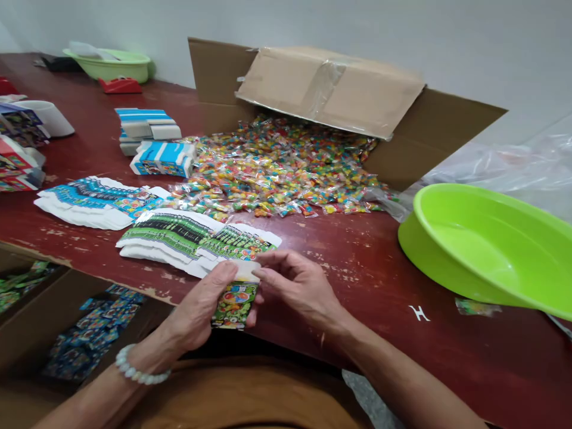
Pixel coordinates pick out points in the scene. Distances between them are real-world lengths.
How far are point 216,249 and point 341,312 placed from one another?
231 millimetres

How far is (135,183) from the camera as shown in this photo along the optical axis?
445 millimetres

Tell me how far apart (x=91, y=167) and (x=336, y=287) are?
2.297 ft

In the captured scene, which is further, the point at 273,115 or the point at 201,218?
the point at 273,115

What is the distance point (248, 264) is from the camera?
0.25 m

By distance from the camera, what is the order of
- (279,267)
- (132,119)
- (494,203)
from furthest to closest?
(494,203), (132,119), (279,267)

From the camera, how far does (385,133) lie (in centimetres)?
42.6

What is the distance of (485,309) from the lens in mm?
389

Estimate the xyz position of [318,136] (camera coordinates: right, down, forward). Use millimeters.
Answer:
(99, -322, 592)

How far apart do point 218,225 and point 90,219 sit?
240 mm

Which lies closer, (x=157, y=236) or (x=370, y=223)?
(x=157, y=236)

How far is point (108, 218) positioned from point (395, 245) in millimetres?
624

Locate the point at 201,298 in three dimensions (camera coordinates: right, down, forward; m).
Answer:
(-0.091, 0.121, 0.198)

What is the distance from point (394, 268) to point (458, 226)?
0.841 ft

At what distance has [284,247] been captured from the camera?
39.8cm

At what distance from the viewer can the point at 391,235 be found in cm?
49.2

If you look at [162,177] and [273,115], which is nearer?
[162,177]

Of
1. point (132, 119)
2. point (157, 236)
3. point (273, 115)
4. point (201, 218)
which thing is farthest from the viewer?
point (273, 115)

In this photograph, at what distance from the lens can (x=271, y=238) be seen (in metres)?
0.40

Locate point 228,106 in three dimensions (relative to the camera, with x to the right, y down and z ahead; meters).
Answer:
(-0.174, -0.429, 0.547)

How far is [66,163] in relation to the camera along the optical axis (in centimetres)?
44.9

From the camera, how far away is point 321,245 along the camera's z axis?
421 mm

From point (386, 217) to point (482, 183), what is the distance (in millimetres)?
252
